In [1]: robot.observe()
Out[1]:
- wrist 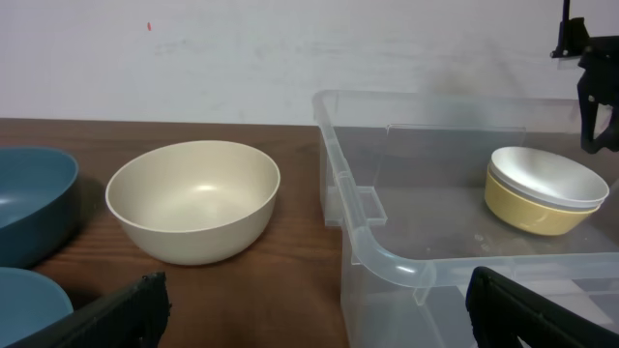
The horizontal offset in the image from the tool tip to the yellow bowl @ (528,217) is 23.6 centimeters to the right.
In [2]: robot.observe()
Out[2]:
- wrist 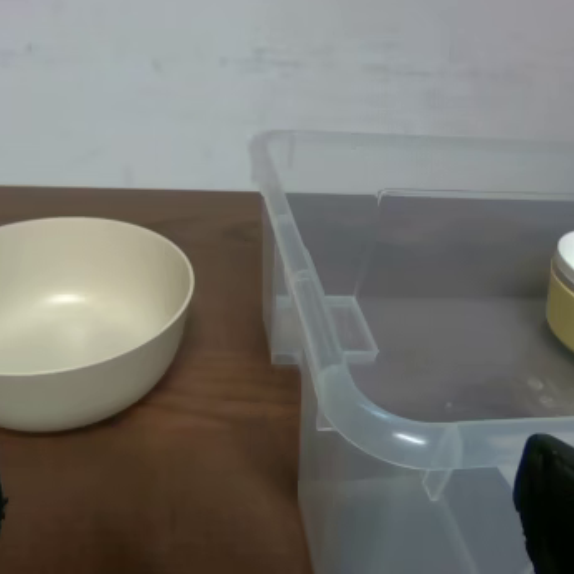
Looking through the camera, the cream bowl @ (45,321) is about 36.9 centimeters away.
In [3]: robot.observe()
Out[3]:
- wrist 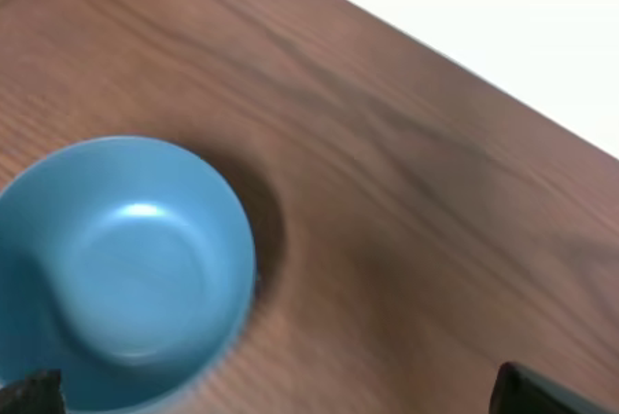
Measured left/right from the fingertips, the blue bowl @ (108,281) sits 11.2 centimeters to the left.
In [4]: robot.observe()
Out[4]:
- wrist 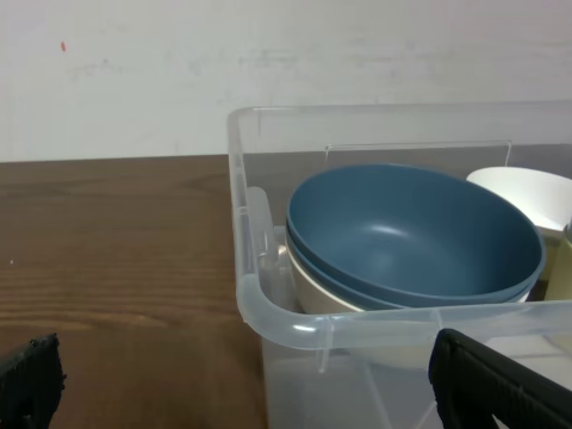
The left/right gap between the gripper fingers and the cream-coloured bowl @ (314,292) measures 5.0 centimeters to the right.
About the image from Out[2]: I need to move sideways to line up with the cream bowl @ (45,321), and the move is 13.8 centimeters to the left.
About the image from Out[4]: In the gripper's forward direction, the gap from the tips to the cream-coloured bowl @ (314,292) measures 13.5 centimeters.
